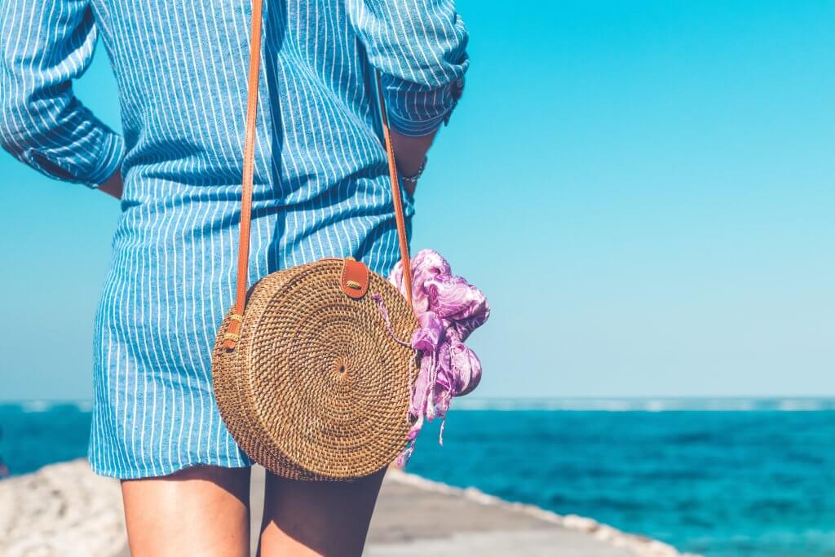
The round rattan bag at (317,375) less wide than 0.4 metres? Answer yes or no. Yes.
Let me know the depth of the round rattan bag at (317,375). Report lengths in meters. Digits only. 1.34
